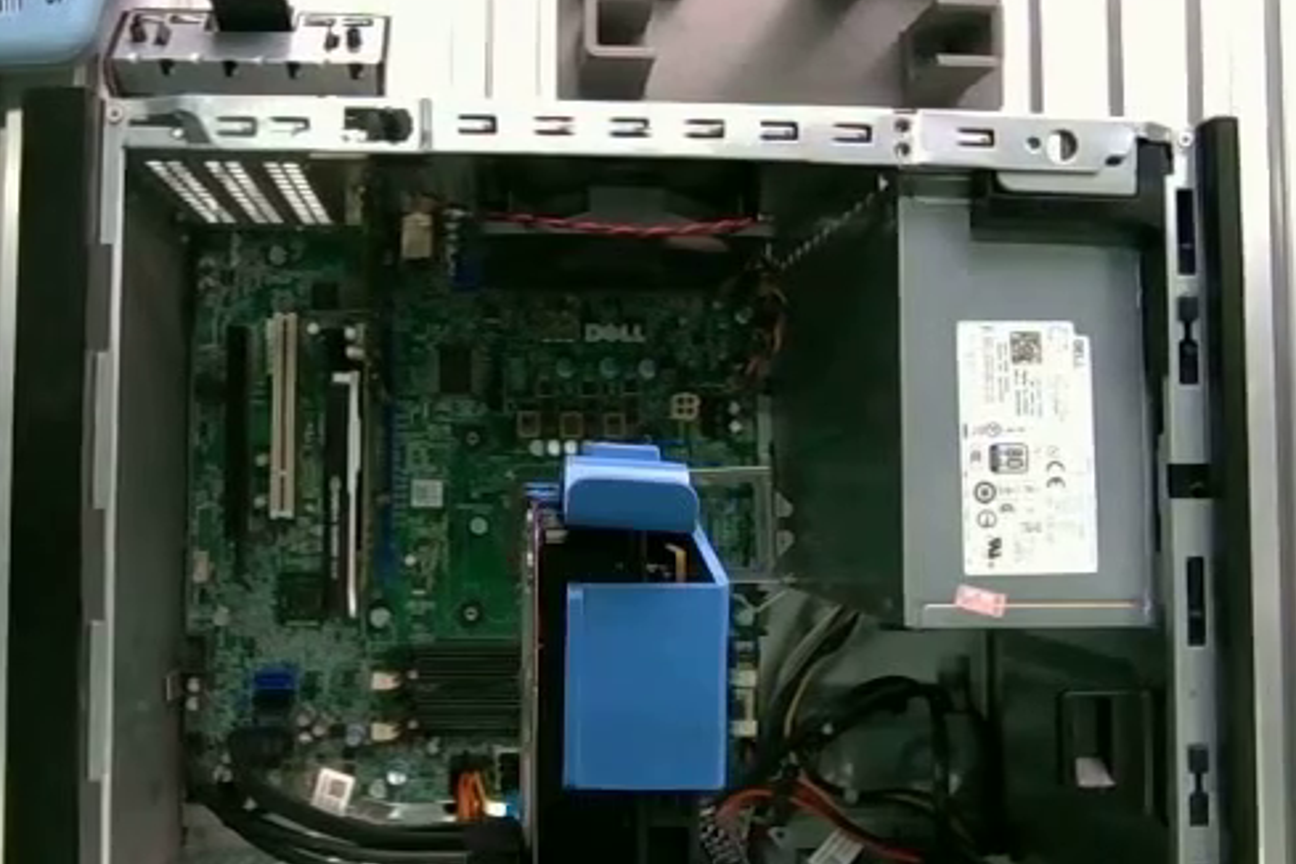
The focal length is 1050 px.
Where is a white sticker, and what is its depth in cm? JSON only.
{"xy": [1029, 422], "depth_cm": 32.1}
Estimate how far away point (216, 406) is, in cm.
44.4
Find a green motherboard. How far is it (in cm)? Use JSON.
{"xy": [380, 398], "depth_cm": 40.4}
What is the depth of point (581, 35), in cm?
45.0
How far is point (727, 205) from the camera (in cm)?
32.5
